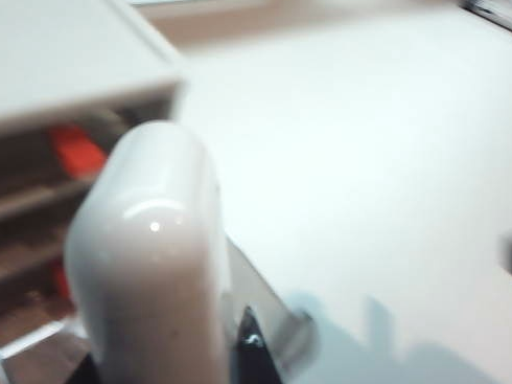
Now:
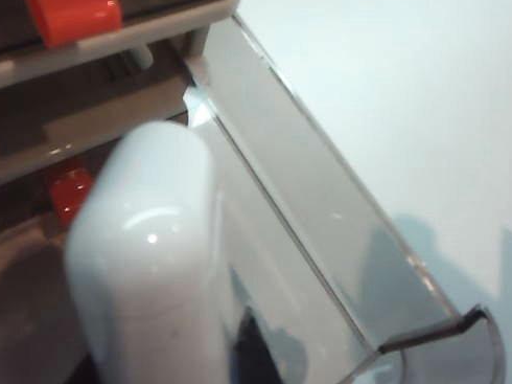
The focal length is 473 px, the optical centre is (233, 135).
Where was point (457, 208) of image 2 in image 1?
[337, 286]
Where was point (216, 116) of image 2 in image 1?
hidden
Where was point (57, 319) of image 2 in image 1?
[55, 369]
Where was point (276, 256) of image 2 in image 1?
hidden
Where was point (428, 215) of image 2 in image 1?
[316, 291]
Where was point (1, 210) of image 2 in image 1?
[21, 293]
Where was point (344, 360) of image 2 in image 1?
out of view
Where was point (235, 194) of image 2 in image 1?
hidden
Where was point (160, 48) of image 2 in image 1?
hidden
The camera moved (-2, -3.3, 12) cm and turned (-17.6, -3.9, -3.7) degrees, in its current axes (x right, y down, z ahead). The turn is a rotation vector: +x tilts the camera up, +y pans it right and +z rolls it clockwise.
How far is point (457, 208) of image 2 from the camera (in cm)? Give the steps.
Same point in image 1: (337, 286)
Lens distortion: small
Corrected for the turn = (337, 286) rotated by (17.6, 3.9, 3.7) degrees = (360, 144)
Parallax in x = 360 - 457 = -97 px
Pixels from centre = 360 - 233 = 127 px
Depth = (focal length · move right - pixels from centre · move ahead) / parallax = (473 · (-2) - 127 · 12) / (-97) = (-946 - 1524) / (-97) = -2470 / (-97) = 25.5 cm
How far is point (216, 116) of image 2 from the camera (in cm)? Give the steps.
Same point in image 1: hidden, so can't triangulate
Depth by eye ≈ 18.7 cm
